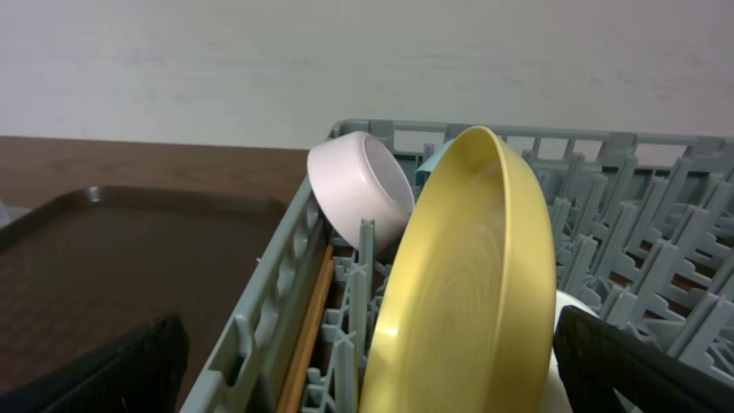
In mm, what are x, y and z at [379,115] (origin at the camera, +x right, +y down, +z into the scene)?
(24, -139, 580)

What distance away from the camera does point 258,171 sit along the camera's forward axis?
543 millimetres

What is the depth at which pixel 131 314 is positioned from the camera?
30.8 centimetres

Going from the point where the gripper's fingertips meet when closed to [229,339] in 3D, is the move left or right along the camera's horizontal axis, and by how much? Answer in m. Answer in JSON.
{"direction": "left", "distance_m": 0.066}

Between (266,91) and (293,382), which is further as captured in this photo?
(266,91)

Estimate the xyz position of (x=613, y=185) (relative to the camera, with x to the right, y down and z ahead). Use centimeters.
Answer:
(30.4, -2.4, 45.0)

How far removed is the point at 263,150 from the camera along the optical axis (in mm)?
611

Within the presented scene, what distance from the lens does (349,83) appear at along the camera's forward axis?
0.560 meters

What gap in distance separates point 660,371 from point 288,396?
0.701 ft

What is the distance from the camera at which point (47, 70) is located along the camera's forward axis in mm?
592

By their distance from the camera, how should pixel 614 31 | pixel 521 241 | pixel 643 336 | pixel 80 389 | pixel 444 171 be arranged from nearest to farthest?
pixel 80 389, pixel 521 241, pixel 444 171, pixel 643 336, pixel 614 31

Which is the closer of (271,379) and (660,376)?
(660,376)

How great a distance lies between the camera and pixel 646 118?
21.58 inches

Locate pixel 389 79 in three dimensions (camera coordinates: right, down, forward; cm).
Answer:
(3.9, -18.6, 55.5)

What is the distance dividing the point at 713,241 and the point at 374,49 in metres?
0.460

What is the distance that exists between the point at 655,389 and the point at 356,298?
7.39 inches

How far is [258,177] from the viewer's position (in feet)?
1.733

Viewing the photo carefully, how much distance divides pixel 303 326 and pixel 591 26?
534 mm

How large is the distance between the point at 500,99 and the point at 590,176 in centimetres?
17.7

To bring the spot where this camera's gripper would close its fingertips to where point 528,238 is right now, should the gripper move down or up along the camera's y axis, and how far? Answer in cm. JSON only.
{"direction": "up", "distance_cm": 2.6}

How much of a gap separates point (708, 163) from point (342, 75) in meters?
0.475

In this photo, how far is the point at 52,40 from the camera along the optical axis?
567mm

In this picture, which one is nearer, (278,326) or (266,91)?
(278,326)

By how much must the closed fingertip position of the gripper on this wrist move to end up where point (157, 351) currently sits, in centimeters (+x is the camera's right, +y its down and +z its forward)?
(-4.6, -0.2, -1.2)

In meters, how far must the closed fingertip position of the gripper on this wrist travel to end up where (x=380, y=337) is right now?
0.160

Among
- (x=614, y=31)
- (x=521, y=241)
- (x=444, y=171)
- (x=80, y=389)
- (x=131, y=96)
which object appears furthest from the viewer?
(x=131, y=96)

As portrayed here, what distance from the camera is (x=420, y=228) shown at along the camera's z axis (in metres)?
0.247
